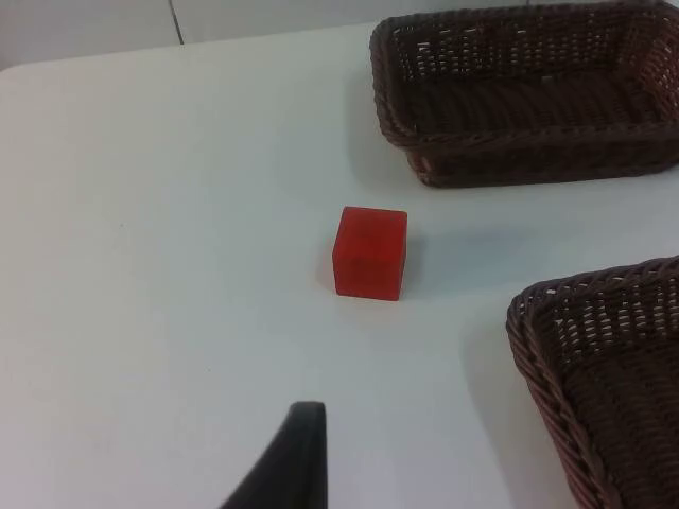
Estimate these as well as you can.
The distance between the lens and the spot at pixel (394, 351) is 460 mm.
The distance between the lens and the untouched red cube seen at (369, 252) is 457 mm.
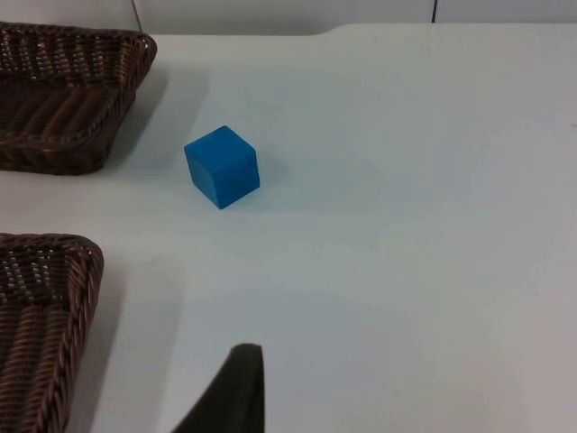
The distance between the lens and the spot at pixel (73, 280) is 425 mm.
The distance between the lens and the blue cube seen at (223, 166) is 496 mm.
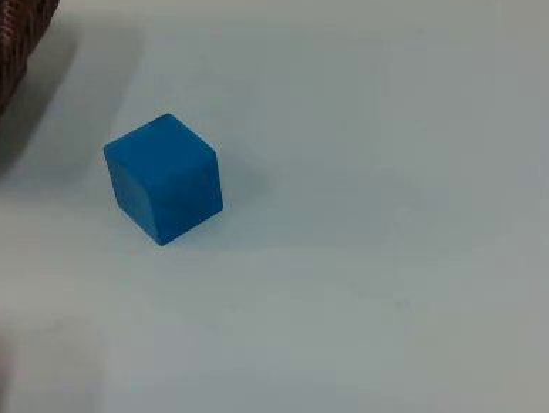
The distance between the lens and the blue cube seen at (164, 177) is 499 mm.
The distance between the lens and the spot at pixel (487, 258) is 506 mm.
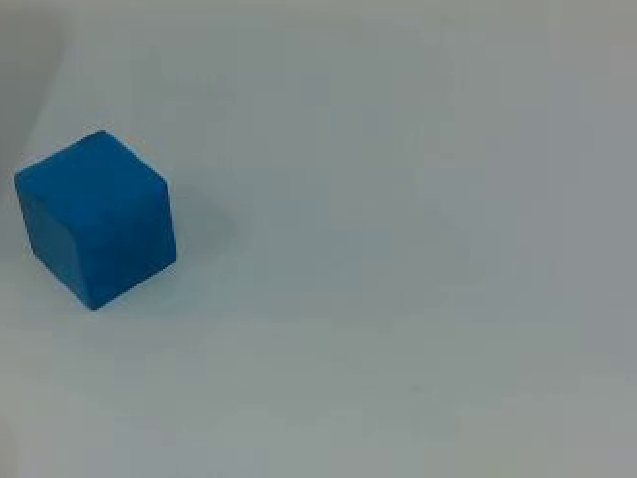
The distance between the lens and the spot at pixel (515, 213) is 563 mm.
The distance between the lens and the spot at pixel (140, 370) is 495 mm.
